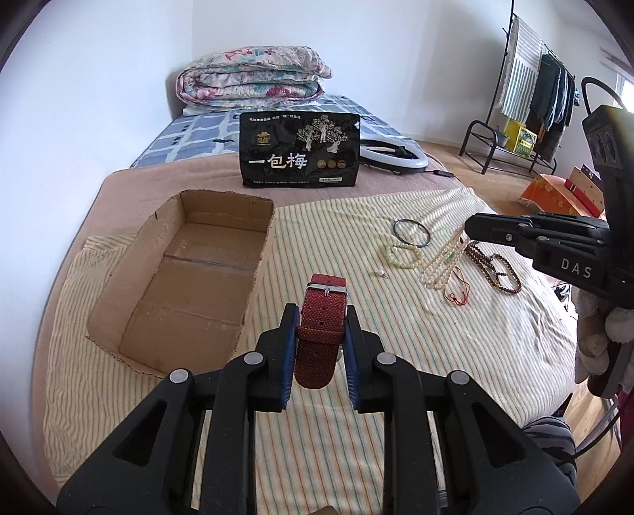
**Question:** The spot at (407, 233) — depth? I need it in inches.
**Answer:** 15.8 inches

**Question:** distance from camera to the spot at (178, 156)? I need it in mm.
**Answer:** 595 millimetres

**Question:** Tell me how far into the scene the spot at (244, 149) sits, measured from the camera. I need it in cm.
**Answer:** 41.9 centimetres

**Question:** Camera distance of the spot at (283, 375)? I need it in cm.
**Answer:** 7.2 centimetres

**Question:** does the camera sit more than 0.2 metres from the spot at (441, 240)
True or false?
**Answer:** true

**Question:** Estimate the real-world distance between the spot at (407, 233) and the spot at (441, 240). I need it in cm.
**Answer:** 6.9 centimetres

